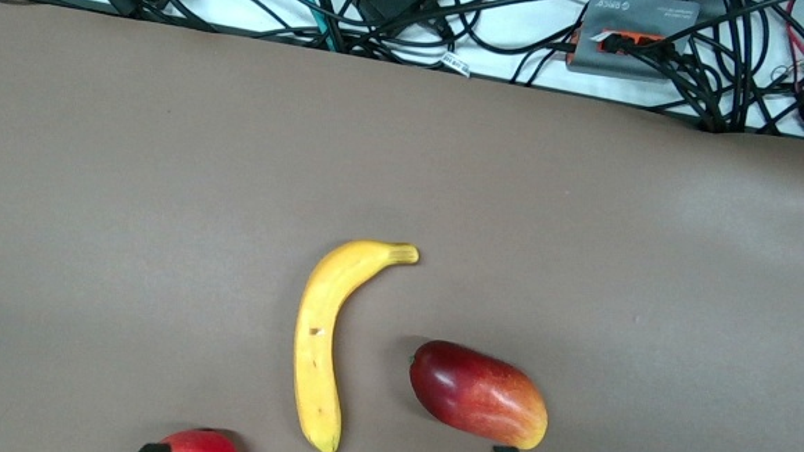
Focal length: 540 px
**If the mango located at (x=478, y=393) and the banana located at (x=325, y=341) traded places, would the mango located at (x=478, y=393) then be on the right or left of the banana located at (x=325, y=341) in the photo?**
left

**From the camera's view, the space between the banana located at (x=325, y=341) and the mango located at (x=478, y=393) lies on which side of the banana located at (x=325, y=341), left or right?**
right

